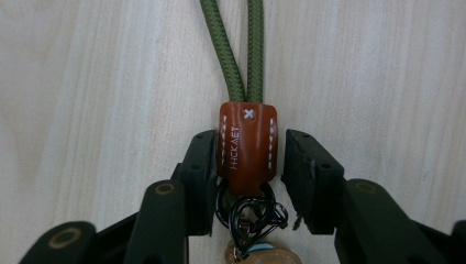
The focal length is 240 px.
(1) How wide do my fingers need to spread to hold the orange tag seen at column 247, row 133? Roughly is fine.
Solution: 2 cm
(2) How far into the scene is the keychain seen at column 251, row 217, counting from the camera? Roughly is fine.
Solution: 11 cm
(3) Camera-to-orange tag seen at column 247, row 133 range? Roughly is fine.
Solution: 8 cm
(4) The keychain seen at column 251, row 217 to the orange tag seen at column 247, row 133, how far? Roughly is fine.
Solution: 4 cm
